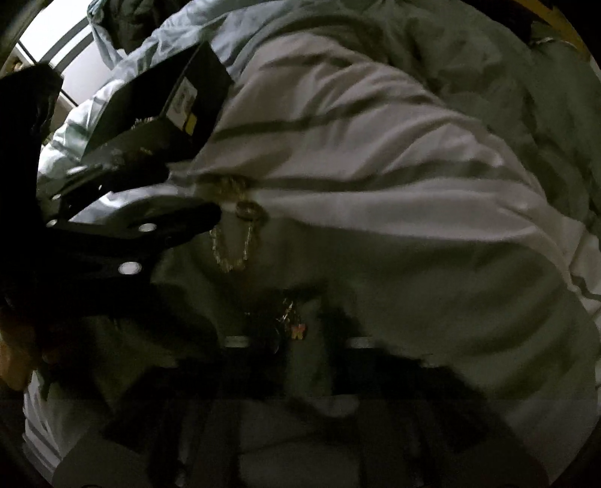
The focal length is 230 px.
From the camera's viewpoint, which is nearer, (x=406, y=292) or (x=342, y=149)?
(x=406, y=292)

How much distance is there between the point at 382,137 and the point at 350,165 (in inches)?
1.04

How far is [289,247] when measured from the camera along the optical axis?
13.7 centimetres

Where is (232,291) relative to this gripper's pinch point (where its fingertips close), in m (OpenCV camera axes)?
(-0.043, -0.006, 0.009)

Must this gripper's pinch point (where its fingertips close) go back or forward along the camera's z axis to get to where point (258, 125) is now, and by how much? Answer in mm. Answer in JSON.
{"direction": "forward", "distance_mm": 31}

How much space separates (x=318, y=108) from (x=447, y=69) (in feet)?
0.541

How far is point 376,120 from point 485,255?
0.290 ft

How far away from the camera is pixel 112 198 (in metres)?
0.204

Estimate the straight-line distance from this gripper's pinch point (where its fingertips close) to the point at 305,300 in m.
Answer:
0.004

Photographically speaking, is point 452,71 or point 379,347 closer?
point 379,347

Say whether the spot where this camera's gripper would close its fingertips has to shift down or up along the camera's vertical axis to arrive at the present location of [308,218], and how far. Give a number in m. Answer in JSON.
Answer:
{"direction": "up", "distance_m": 0.051}

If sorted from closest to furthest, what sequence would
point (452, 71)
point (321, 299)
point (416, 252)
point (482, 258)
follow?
1. point (482, 258)
2. point (416, 252)
3. point (321, 299)
4. point (452, 71)

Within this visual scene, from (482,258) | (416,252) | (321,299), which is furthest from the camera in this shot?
(321,299)

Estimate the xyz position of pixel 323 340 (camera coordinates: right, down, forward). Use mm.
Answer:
(12, 53, 118)

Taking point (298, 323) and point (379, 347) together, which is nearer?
point (379, 347)

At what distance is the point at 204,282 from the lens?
0.139 metres

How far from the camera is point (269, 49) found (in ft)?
0.474

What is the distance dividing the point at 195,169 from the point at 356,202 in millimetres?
141

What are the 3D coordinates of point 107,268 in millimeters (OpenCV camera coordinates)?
(-78, 10, 69)

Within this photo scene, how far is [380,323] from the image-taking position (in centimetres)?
10.1

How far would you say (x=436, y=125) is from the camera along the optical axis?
9.0cm

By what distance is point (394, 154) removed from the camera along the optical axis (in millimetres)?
106

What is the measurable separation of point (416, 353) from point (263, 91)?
0.619 feet

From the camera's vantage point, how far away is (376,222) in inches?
4.39

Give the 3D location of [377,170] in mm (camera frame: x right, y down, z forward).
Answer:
(41, -39, 115)

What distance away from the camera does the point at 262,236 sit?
0.466ft
